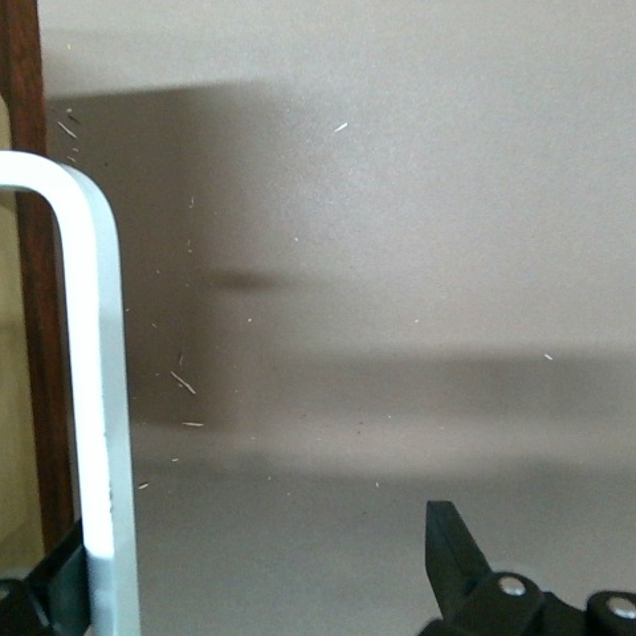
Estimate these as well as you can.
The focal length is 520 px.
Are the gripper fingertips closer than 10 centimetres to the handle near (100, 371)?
Yes
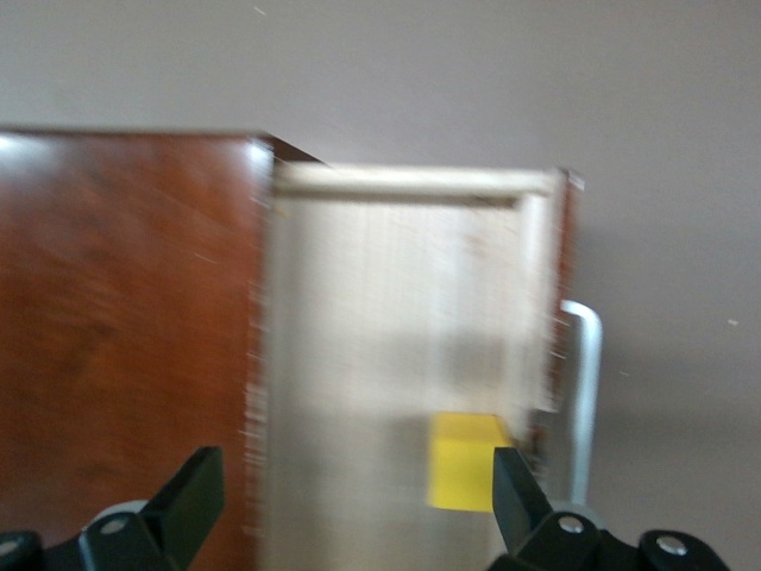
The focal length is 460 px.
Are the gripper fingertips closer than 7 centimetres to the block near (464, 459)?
No
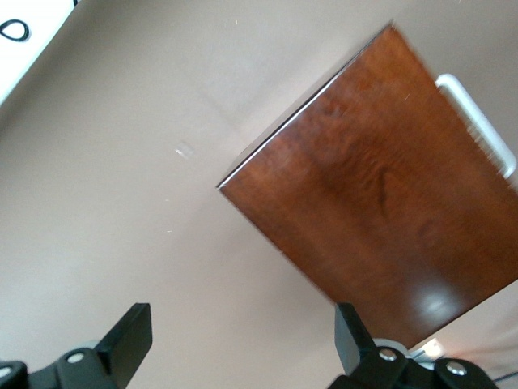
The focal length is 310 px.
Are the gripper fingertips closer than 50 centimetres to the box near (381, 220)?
Yes
